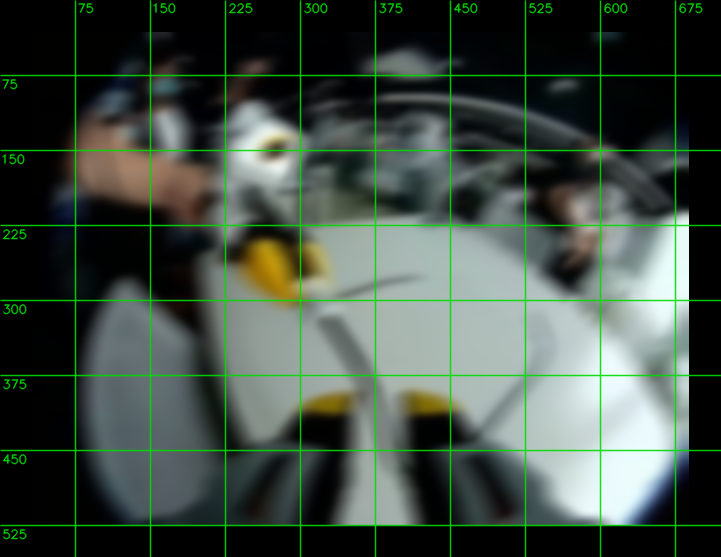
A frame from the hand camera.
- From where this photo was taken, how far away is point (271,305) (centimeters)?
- 38.3 cm
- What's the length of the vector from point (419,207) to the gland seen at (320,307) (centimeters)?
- 368.5 cm
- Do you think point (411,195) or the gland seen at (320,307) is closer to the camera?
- the gland seen at (320,307)
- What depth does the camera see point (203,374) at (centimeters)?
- 25.9 cm
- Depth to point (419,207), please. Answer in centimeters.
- 344.2 cm
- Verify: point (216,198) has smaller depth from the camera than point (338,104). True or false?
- true
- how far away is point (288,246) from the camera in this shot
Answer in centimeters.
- 15.6 cm
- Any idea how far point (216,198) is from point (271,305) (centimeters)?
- 28.0 cm
